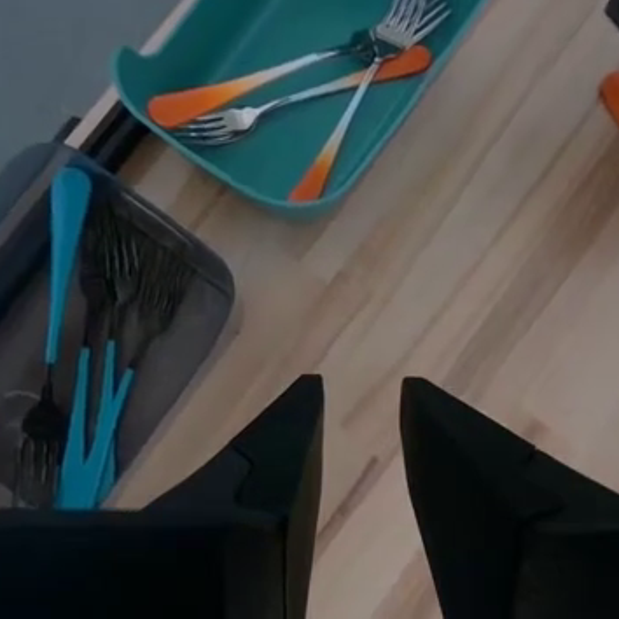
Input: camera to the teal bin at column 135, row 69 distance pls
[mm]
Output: Looks like 310 mm.
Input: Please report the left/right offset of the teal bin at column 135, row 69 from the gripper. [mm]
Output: Should be 113 mm to the left.
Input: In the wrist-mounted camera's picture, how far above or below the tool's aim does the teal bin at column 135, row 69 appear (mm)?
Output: Roughly 74 mm up.
